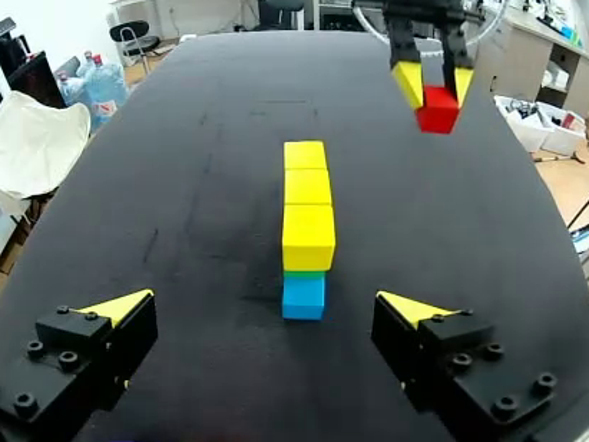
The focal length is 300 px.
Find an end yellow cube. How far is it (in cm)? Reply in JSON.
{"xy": [301, 154], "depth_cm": 22.7}
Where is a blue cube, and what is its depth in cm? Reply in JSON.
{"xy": [304, 290], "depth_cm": 20.8}
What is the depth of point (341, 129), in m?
0.390
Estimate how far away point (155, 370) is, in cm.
19.6
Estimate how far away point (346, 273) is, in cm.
24.7
